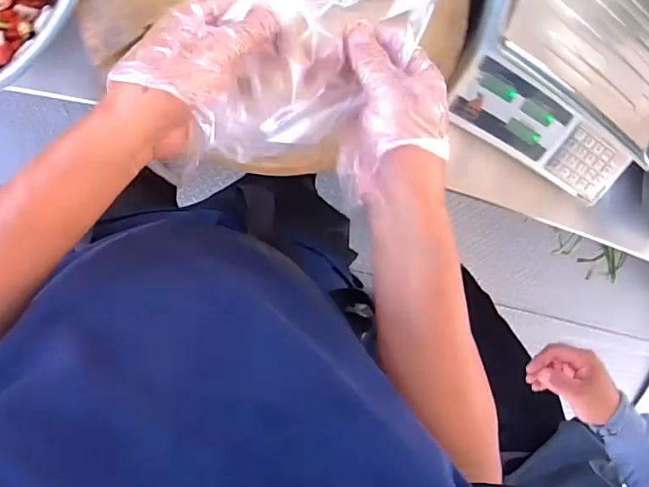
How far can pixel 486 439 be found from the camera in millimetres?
367

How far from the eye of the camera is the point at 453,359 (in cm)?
35.5

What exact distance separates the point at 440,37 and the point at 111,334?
43.1cm

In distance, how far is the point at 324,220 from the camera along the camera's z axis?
2.041 ft

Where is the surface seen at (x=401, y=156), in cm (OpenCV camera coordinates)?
(5.0, -5.4, 32.6)

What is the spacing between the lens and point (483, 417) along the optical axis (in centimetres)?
37.0

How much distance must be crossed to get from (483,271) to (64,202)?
151.3 centimetres

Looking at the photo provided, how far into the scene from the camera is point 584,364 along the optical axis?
1.924 feet

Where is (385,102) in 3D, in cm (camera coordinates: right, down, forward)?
(4.2, -8.9, 32.6)

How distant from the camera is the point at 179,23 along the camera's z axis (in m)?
0.294

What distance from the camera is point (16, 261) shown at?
0.280 meters

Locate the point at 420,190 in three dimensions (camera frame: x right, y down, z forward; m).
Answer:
(0.064, -0.034, 0.338)

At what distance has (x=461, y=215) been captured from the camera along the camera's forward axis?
1.536m

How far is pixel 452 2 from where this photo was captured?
50.1 centimetres
